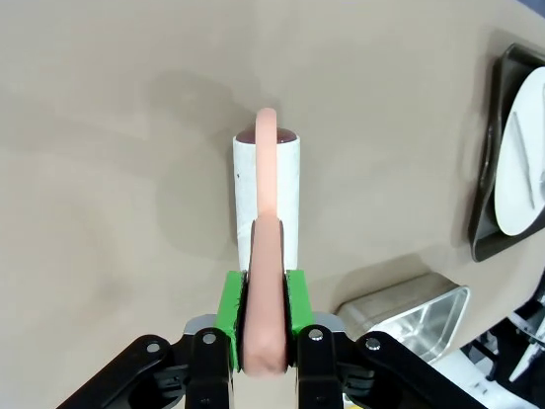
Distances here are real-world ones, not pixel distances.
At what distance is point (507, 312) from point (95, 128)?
84.1 cm

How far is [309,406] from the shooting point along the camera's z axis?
79mm

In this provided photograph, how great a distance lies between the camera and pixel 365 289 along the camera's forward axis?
37.9 cm

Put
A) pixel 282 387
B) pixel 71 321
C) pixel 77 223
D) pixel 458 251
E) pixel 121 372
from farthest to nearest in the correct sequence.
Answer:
pixel 458 251, pixel 282 387, pixel 71 321, pixel 77 223, pixel 121 372

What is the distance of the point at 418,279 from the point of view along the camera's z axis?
0.404 m

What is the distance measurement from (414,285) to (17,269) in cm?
39.8

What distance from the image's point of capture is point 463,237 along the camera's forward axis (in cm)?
43.6

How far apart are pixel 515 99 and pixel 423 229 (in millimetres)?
204

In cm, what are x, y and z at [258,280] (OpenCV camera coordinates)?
(-0.6, 3.0, 14.2)

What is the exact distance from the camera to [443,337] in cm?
43.0

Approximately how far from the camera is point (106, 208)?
0.228 meters

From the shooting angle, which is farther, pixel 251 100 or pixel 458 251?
pixel 458 251

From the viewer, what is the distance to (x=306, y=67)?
254 millimetres

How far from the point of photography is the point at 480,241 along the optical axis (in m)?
0.447

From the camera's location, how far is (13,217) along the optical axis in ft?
0.653

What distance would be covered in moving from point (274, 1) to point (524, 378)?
2560 mm

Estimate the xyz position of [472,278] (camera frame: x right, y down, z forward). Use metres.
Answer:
(0.314, 0.116, 0.496)

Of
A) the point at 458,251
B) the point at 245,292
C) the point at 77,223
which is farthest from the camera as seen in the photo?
the point at 458,251

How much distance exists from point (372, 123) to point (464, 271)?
31.3 cm

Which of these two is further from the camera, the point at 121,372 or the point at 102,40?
the point at 102,40

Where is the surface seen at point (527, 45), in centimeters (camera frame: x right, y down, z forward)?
(35.7, -21.6, 37.2)

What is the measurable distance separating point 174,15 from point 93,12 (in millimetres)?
52

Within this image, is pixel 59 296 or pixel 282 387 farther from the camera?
pixel 282 387
